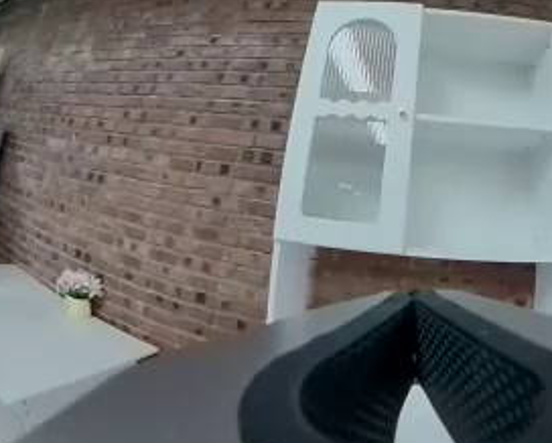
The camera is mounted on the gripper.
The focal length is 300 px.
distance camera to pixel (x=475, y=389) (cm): 7.4
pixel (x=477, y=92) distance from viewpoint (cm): 73.5
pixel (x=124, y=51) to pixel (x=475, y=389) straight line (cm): 179.6
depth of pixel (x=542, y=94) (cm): 56.9
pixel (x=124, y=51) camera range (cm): 142.8
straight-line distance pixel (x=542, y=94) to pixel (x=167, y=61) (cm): 148.2
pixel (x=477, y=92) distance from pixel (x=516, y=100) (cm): 13.3
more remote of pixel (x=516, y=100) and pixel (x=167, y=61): pixel (x=167, y=61)
